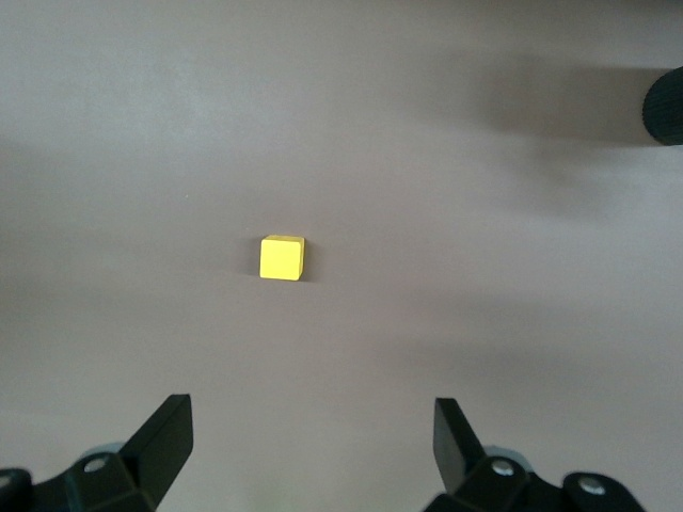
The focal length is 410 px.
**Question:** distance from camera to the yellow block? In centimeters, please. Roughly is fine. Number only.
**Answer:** 51

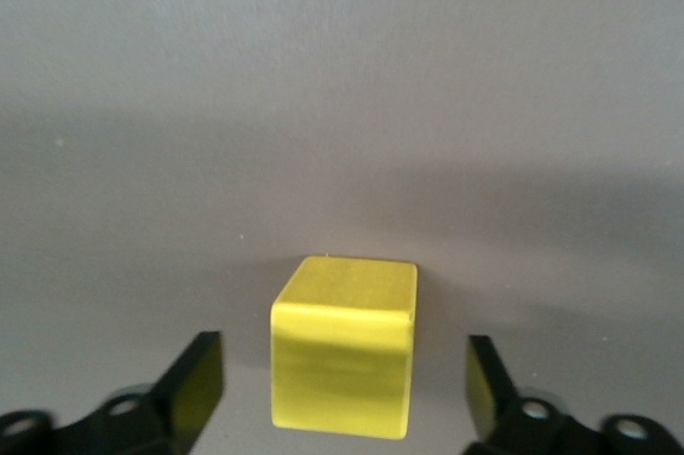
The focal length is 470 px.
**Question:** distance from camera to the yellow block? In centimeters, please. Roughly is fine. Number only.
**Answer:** 16

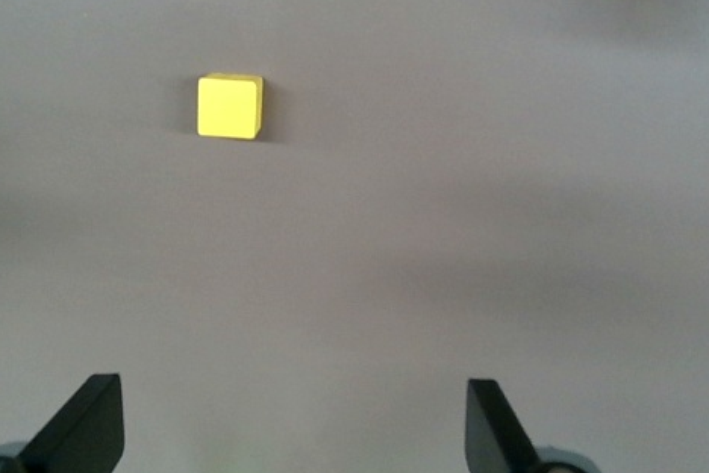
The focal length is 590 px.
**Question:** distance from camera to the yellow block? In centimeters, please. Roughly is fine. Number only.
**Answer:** 49

